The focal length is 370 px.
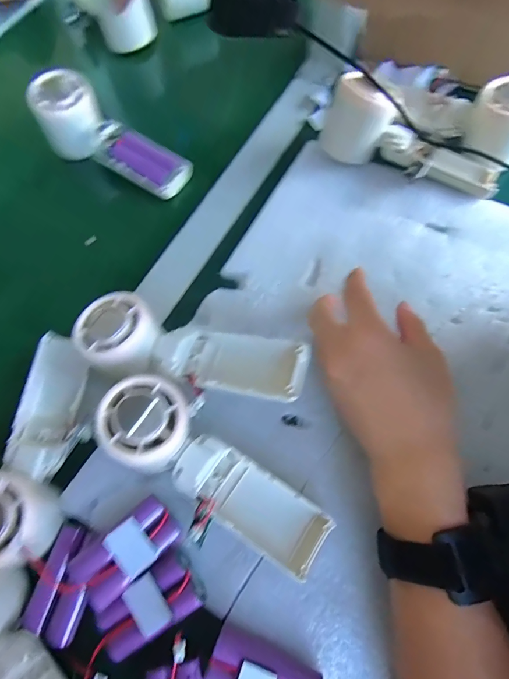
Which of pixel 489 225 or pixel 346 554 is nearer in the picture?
pixel 346 554

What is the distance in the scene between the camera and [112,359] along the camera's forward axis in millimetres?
255

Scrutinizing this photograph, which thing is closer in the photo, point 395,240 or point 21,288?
point 395,240

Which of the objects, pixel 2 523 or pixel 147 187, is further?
pixel 147 187

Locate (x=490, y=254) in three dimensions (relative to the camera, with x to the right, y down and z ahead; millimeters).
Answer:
(203, -71, 332)

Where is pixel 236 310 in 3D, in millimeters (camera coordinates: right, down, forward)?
(-15, -22, 315)

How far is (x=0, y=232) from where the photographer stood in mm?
877

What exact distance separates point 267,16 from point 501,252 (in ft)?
0.891

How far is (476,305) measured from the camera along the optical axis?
31.2 centimetres

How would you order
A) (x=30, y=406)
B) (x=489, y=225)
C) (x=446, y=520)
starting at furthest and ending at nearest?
(x=489, y=225) > (x=30, y=406) > (x=446, y=520)

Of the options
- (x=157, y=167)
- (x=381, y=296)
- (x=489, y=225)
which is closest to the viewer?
(x=381, y=296)

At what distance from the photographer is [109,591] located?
0.211 metres

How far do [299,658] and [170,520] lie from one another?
0.116 m

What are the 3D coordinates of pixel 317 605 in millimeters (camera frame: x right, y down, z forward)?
(40, 170, 220)

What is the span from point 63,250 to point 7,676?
3.040ft

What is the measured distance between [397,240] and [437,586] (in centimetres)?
26.9

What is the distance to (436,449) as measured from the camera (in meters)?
0.210

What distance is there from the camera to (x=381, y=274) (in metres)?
0.327

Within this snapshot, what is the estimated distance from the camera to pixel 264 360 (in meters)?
0.255

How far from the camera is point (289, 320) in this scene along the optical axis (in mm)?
310

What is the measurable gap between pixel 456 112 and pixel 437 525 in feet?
1.200

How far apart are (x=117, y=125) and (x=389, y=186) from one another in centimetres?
27.2

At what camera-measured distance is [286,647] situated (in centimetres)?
21.0
